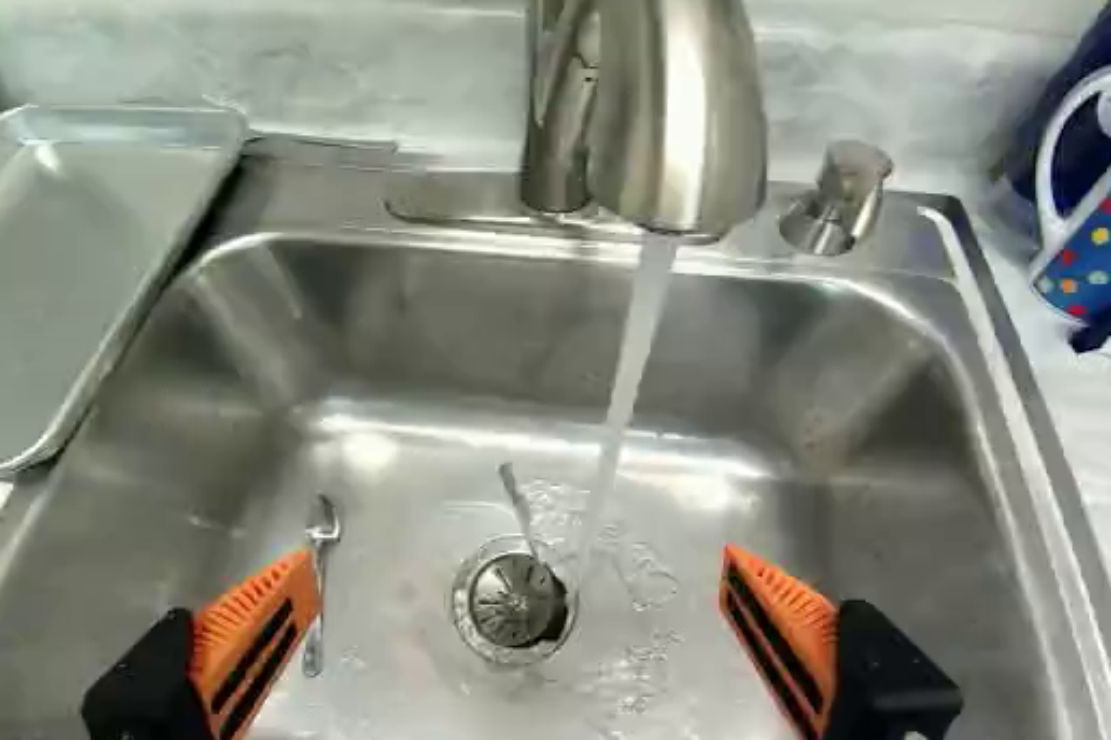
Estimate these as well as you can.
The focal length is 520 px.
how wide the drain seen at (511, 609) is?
9.9 cm, roughly.
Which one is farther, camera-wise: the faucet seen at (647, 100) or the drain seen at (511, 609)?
That's the drain.
